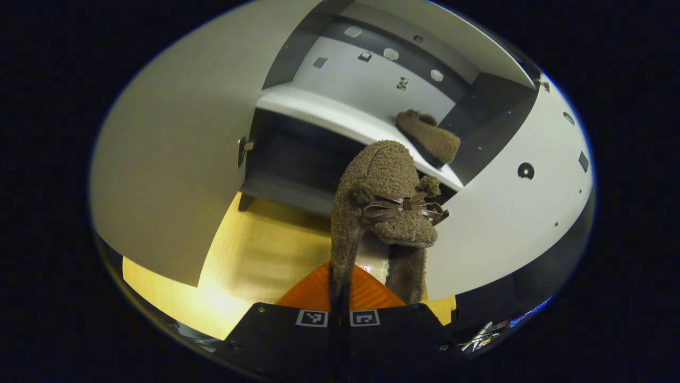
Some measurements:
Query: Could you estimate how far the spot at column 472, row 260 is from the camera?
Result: 25.6 cm
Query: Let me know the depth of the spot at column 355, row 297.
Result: 8.7 cm
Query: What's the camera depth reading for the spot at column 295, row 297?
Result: 8.2 cm
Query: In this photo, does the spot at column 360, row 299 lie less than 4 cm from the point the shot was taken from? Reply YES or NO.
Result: NO
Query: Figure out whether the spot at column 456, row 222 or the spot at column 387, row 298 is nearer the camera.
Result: the spot at column 387, row 298
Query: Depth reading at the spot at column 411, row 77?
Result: 36.1 cm
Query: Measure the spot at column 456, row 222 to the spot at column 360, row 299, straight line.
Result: 36.0 cm
